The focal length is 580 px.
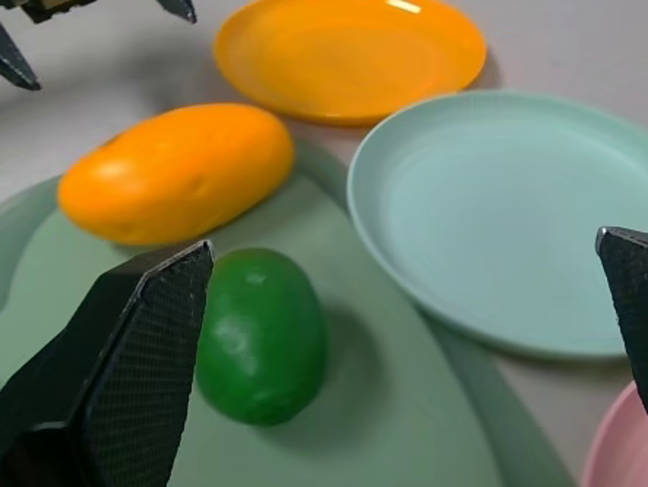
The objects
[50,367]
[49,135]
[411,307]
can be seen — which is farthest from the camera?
[49,135]

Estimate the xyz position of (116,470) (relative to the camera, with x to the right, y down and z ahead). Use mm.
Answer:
(-23, 25, 66)

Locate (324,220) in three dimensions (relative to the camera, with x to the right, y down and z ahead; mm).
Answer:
(0, -12, 298)

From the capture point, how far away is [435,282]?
0.265 metres

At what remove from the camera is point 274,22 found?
431 millimetres

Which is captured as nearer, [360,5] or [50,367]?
[50,367]

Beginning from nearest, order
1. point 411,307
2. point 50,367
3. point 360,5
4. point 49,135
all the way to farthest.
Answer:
point 50,367, point 411,307, point 49,135, point 360,5

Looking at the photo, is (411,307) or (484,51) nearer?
(411,307)

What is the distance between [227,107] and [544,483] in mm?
209

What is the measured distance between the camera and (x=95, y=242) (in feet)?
0.953

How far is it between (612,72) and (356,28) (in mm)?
191

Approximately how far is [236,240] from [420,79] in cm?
18.2

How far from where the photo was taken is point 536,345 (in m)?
0.228

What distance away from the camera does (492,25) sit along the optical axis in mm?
451

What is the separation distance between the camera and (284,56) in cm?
40.9

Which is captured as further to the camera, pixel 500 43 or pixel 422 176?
pixel 500 43

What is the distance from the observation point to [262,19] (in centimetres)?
42.8

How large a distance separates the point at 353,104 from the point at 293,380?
0.219 metres

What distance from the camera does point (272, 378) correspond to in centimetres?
19.4

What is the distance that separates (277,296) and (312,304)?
0.052 feet

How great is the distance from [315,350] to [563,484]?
0.102 m

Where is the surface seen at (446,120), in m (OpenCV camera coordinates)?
(0.073, -0.072, 0.335)

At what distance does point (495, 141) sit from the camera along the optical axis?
331mm
